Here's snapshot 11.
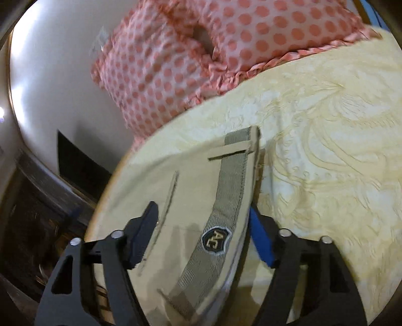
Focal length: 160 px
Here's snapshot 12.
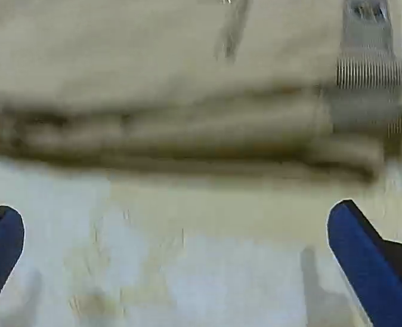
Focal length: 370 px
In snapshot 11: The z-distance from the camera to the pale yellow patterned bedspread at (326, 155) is 9.9 cm.
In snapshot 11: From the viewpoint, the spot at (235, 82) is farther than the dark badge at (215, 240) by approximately 20.7 cm.
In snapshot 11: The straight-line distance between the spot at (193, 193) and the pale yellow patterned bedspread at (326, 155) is 14.7 cm.
